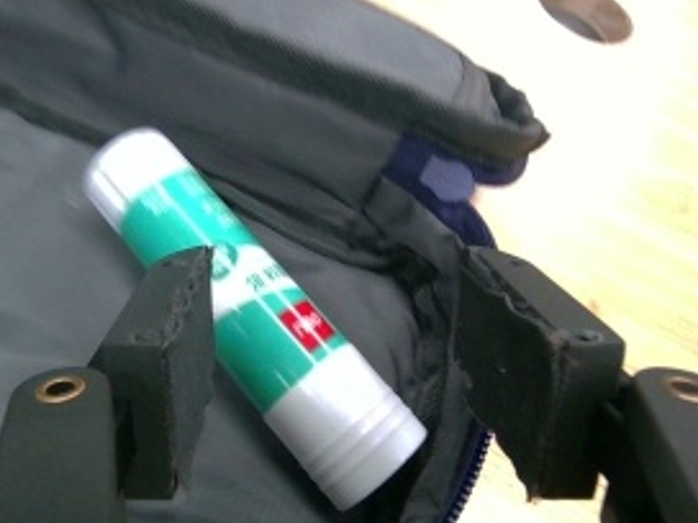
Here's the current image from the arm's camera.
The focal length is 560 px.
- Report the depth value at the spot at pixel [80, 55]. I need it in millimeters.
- 143 millimeters or so.
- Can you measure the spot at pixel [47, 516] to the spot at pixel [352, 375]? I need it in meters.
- 0.076 meters
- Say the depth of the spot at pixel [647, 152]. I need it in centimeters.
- I'd estimate 23.7 centimeters.
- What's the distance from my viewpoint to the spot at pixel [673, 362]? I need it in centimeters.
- About 18.6 centimeters.
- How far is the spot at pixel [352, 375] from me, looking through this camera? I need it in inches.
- Estimated at 4.7 inches.
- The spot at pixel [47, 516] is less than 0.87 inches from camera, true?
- No.
